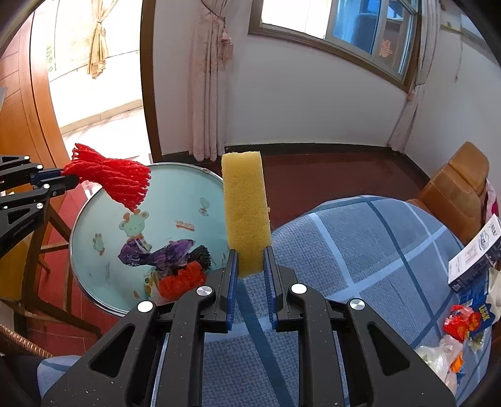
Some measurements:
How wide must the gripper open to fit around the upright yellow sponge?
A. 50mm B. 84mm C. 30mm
C
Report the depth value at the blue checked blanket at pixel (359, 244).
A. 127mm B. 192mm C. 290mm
B
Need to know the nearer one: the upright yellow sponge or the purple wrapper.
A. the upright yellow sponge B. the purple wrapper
A
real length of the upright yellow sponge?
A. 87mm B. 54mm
A
